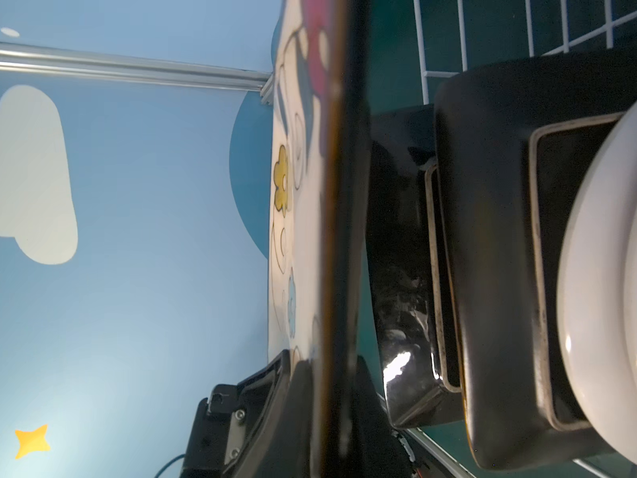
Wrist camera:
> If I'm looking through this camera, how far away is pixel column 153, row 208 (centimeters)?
60
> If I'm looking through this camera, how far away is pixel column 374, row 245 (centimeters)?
18
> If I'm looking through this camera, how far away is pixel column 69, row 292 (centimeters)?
55
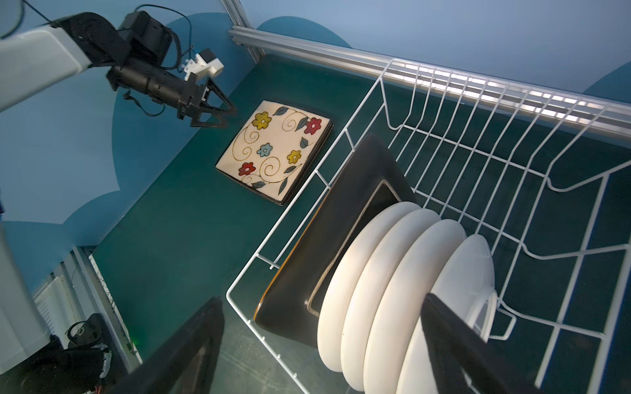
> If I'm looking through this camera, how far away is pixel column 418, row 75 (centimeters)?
40
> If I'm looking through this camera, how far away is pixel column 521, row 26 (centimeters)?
31
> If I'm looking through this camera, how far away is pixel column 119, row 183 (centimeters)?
60
